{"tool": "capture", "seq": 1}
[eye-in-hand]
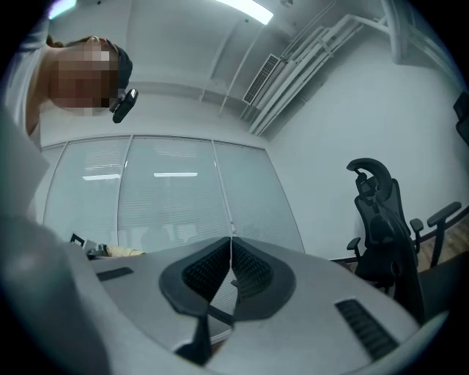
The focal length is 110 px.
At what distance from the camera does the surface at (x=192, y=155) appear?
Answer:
approx. 1.36 meters
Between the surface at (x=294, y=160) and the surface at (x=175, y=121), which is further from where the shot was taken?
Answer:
the surface at (x=294, y=160)
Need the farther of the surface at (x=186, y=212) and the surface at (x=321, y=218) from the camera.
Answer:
the surface at (x=321, y=218)
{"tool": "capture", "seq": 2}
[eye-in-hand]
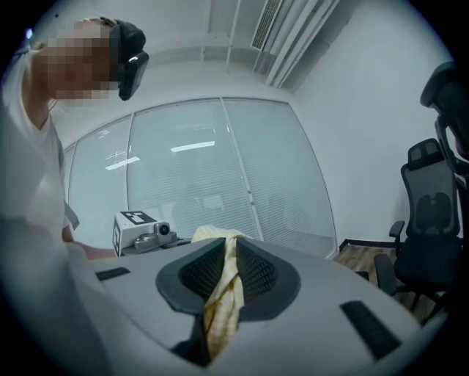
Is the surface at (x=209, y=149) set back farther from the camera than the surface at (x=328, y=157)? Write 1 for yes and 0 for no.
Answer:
0
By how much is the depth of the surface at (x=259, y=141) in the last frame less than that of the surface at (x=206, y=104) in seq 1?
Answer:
0.90 meters
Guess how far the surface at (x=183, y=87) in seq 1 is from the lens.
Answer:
approx. 1.68 meters
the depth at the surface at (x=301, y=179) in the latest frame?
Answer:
approx. 1.17 meters
